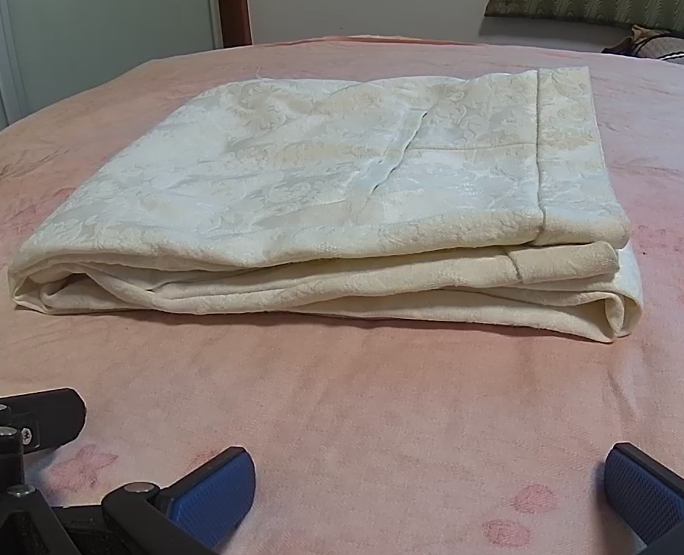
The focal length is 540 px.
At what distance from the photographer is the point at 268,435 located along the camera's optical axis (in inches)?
6.05

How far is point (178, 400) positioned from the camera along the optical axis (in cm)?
17.1

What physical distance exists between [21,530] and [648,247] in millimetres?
244

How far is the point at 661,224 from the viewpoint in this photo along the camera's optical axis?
0.228 m

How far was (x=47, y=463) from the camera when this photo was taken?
14.7cm

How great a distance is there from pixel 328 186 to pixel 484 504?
5.55 inches

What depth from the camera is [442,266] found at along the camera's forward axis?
0.174 meters

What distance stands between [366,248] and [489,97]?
16.6cm

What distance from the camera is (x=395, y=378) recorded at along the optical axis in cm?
16.7

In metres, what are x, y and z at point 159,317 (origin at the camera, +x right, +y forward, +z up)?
(-0.074, 0.210, -0.015)

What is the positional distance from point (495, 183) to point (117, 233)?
0.483 ft

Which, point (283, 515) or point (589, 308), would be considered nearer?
point (283, 515)

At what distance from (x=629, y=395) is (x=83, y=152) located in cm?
45.9

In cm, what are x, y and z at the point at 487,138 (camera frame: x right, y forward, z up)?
(6.9, 25.4, 6.9)

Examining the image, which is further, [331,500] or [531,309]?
[531,309]

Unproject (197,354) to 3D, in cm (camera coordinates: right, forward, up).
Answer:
(-5.2, 18.8, -2.6)

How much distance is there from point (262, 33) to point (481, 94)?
1419 millimetres

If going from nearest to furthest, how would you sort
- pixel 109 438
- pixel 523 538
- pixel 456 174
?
pixel 523 538 → pixel 109 438 → pixel 456 174

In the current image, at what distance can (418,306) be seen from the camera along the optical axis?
18.2cm

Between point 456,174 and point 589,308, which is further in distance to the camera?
point 456,174

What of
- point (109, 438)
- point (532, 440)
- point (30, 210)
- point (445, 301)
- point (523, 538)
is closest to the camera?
point (523, 538)

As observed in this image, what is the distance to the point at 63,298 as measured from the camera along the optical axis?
0.219m

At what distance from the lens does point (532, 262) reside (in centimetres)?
16.7
